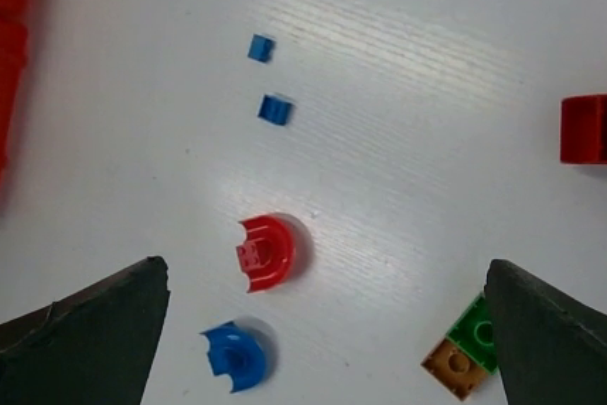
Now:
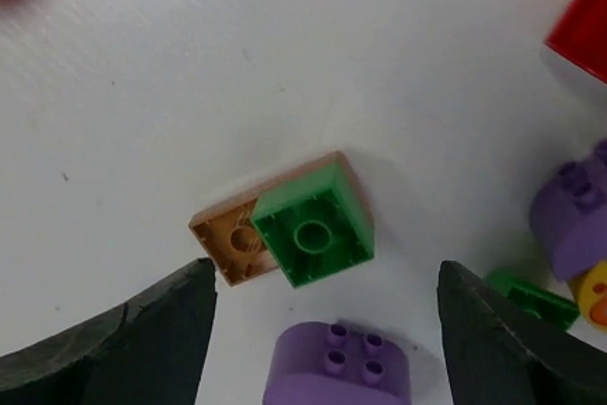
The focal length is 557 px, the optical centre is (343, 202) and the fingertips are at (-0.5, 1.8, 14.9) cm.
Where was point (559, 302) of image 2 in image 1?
out of view
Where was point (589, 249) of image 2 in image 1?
out of view
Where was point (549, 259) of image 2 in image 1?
out of view
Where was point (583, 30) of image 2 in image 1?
[567, 144]
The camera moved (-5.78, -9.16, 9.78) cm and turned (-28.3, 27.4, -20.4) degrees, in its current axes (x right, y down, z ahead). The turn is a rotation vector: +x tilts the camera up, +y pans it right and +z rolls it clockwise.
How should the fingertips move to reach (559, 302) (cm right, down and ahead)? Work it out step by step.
Same point in image 1: out of view, so can't triangulate
Estimated depth ~ 20.7 cm
Right of the camera = (x - centre x) * depth / focal length = (559 - 343) * 20.7 / 557 = 8.0 cm
Down from the camera = (y - centre y) * depth / focal length = (302 - 202) * 20.7 / 557 = 3.7 cm
Offset = (right, down, depth) - fingertips = (8.0, 3.7, 20.7) - (-0.5, 1.8, 14.9) = (8.5, 1.9, 5.8) cm
Would closing now pinch that exact spot? no
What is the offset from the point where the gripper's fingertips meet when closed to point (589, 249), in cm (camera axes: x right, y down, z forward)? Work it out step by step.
Same point in image 1: out of view, so can't triangulate
Estimated depth ~ 18.5 cm
Right of the camera = (x - centre x) * depth / focal length = (589 - 343) * 18.5 / 557 = 8.2 cm
Down from the camera = (y - centre y) * depth / focal length = (249 - 202) * 18.5 / 557 = 1.6 cm
Offset = (right, down, depth) - fingertips = (8.2, 1.6, 18.5) - (-0.5, 1.8, 14.9) = (8.7, -0.2, 3.6) cm
Would closing now pinch that exact spot? no
